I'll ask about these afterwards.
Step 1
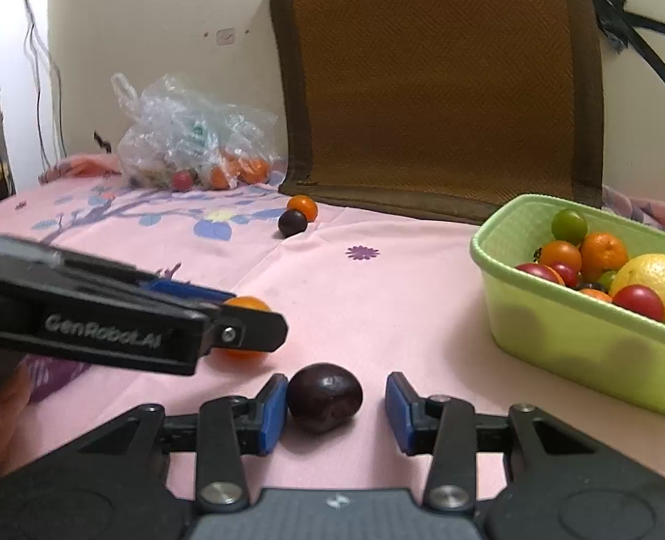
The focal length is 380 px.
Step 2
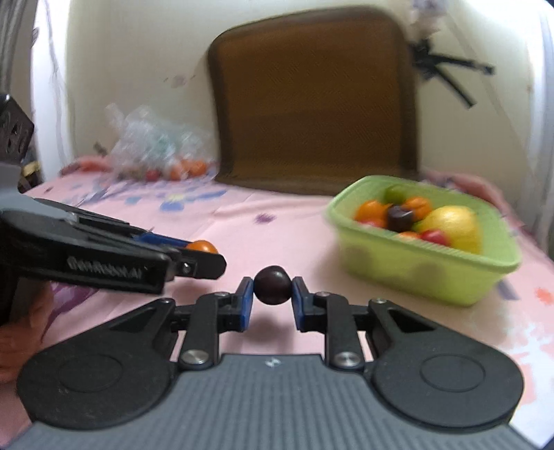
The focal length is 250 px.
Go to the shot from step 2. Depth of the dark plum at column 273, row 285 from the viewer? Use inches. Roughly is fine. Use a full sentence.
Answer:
The distance between the lens and the dark plum at column 273, row 285 is 5 inches.
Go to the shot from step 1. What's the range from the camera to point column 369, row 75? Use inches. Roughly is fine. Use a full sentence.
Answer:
The scene depth at point column 369, row 75 is 16 inches.
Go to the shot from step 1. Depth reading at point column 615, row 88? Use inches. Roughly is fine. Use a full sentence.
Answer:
From the lens, point column 615, row 88 is about 12 inches away.
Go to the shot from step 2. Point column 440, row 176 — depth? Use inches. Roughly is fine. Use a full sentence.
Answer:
The distance between the camera and point column 440, row 176 comes out to 15 inches.
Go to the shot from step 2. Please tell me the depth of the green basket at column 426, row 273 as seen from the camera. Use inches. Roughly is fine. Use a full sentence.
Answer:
The range from the camera to the green basket at column 426, row 273 is 6 inches.
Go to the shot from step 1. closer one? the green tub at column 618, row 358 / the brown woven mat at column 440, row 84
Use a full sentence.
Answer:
In the depth comparison of the green tub at column 618, row 358 and the brown woven mat at column 440, row 84, the closer one is the green tub.
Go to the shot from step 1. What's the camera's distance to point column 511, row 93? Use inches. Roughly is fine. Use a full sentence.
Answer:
The distance between the camera and point column 511, row 93 comes out to 14 inches.
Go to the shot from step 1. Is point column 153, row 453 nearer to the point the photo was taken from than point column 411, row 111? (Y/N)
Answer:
Y
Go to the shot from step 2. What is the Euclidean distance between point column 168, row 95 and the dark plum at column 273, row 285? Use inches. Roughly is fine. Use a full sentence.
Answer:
The direct distance between point column 168, row 95 and the dark plum at column 273, row 285 works out to 22 inches.
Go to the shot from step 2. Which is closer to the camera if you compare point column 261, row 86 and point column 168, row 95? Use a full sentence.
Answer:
From the camera's viewpoint, the closer of point column 261, row 86 and point column 168, row 95 is point column 261, row 86.
